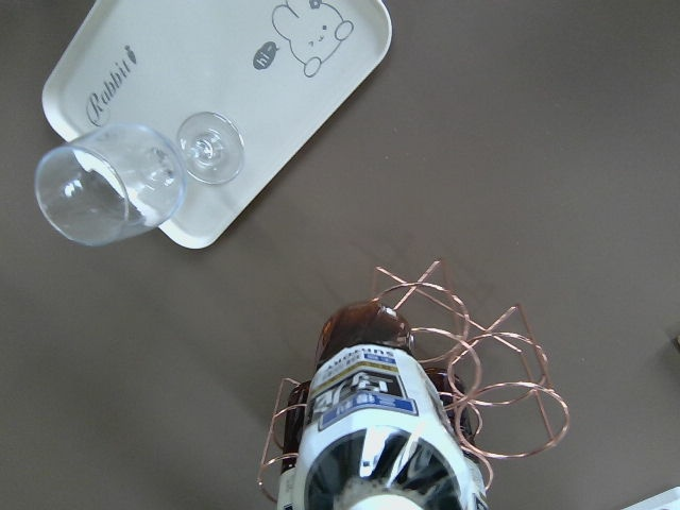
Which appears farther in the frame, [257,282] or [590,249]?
[257,282]

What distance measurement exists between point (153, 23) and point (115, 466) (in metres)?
0.538

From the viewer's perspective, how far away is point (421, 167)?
44.7cm

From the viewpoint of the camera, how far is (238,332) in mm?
538

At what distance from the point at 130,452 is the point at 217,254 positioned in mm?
310

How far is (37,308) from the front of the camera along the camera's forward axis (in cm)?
57.0

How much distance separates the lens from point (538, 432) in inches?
20.49

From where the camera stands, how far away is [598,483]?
1.734 feet

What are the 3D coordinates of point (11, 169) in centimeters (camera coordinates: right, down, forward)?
(-34.6, -8.8, 51.3)

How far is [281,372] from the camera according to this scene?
54.7 centimetres

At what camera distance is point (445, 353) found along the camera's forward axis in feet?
1.662

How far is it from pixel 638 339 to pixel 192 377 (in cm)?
47.0

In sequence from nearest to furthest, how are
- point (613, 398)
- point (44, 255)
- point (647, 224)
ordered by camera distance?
point (647, 224) → point (613, 398) → point (44, 255)

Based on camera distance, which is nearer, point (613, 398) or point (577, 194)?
point (577, 194)

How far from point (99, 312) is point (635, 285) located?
1.831 feet

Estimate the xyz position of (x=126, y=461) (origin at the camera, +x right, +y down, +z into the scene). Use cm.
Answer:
(-27.6, 26.8, 63.1)

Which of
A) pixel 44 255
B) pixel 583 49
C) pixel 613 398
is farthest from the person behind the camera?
pixel 44 255

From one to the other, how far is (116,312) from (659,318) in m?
0.560

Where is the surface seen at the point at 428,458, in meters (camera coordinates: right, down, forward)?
(0.032, 0.075, 0.179)

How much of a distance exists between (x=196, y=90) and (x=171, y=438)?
0.415m

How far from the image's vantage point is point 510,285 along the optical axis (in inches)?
18.55

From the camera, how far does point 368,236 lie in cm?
47.8
